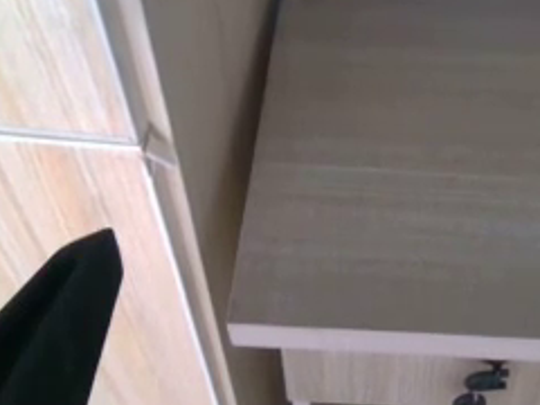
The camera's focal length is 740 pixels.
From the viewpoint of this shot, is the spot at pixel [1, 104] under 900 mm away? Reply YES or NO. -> YES
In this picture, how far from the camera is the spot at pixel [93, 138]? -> approximately 403 mm
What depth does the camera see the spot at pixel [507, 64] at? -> approximately 597 mm
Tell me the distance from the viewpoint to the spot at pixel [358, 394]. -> approximately 551 mm
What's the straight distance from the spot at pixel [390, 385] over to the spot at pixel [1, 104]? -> approximately 314 mm
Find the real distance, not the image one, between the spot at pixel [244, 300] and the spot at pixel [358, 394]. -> approximately 143 mm
